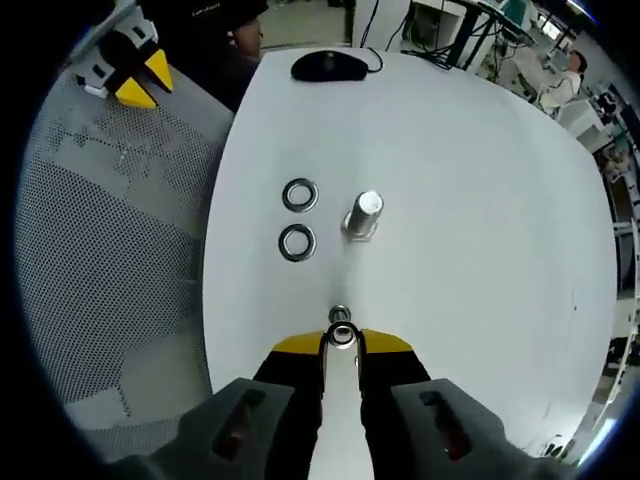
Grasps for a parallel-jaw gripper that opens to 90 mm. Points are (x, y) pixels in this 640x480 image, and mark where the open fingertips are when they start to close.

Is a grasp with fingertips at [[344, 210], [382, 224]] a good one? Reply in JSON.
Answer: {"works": true}

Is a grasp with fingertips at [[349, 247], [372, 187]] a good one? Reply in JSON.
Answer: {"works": true}

